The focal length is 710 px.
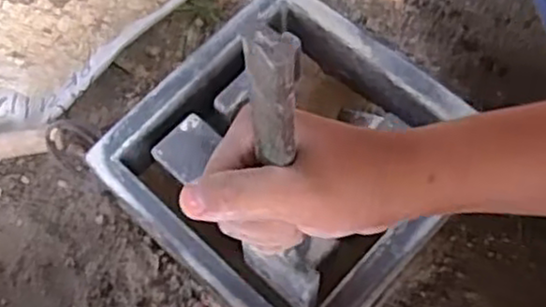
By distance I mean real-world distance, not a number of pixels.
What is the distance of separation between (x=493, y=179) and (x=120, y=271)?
40.0 centimetres

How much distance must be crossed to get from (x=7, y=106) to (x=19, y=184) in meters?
0.083

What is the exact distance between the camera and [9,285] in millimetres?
664

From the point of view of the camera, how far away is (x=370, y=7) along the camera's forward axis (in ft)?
2.520

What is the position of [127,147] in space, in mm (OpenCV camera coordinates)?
(-120, -5, 582)

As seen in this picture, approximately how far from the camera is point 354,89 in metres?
0.653

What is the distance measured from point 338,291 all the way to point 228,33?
0.774 feet

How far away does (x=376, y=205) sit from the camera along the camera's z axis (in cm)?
35.6

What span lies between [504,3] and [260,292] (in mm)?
433

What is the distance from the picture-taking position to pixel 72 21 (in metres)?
0.740

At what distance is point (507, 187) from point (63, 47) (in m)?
0.517

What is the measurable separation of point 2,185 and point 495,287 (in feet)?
1.553

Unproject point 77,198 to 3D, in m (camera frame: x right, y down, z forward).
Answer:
(-0.191, 0.044, 0.687)

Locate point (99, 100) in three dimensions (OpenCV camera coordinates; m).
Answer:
(-0.179, -0.055, 0.725)

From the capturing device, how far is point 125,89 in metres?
0.733

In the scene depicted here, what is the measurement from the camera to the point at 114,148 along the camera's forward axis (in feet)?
1.901

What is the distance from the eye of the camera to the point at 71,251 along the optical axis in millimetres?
672

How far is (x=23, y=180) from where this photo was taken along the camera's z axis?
0.691 metres
